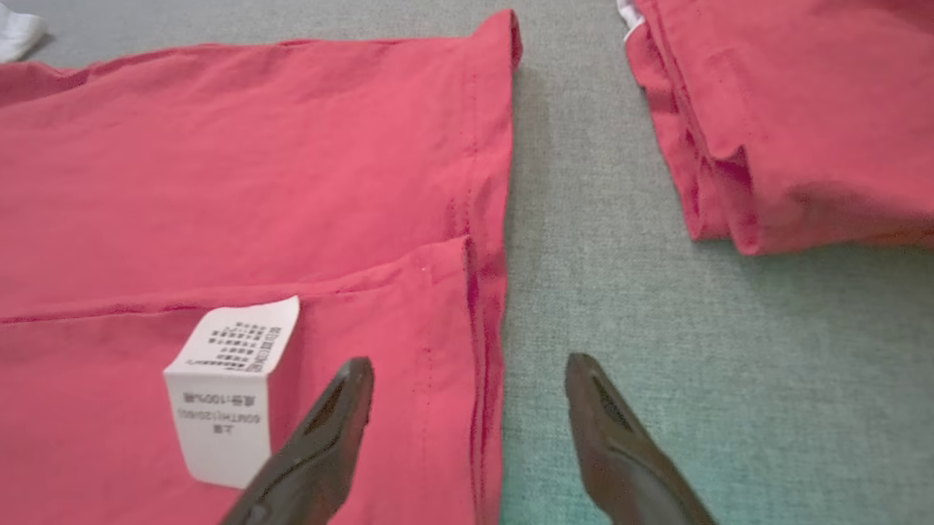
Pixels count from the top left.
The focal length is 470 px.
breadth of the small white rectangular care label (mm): 26
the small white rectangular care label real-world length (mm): 48
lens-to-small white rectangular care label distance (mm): 114
